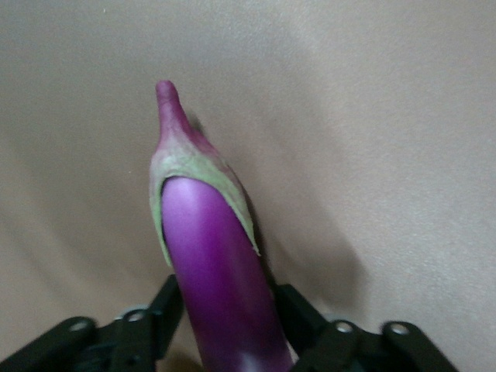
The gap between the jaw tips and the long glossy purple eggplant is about 3.1 in.
